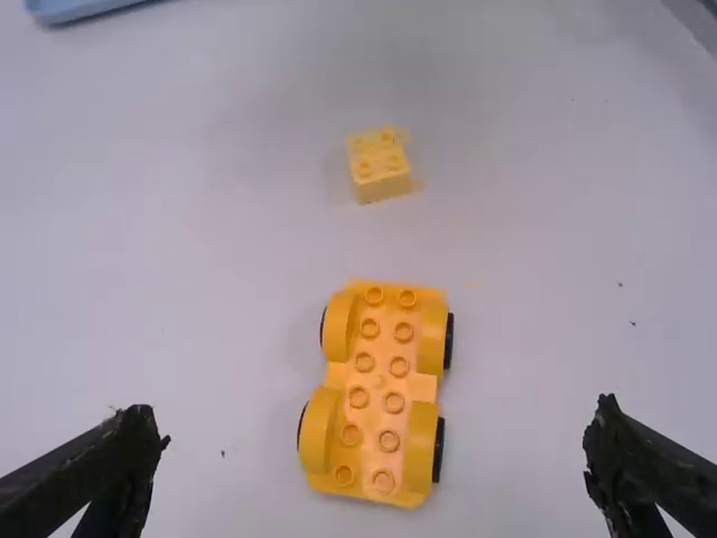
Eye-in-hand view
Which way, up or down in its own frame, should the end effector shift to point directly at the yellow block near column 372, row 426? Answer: down
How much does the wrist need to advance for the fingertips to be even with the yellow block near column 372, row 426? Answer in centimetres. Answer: 6.9
